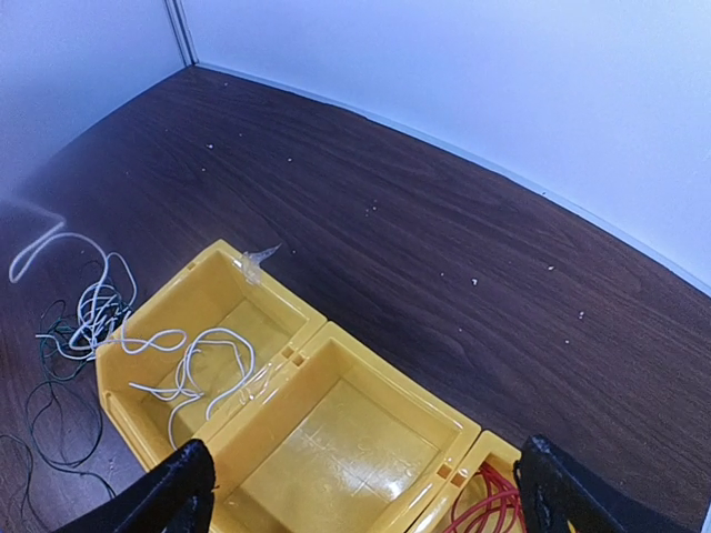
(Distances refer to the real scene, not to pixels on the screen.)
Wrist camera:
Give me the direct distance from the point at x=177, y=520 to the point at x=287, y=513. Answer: 7.9 in
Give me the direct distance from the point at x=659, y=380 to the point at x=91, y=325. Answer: 22.4 in
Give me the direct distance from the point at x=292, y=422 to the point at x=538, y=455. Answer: 8.4 in
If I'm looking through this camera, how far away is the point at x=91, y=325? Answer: 12.5 in
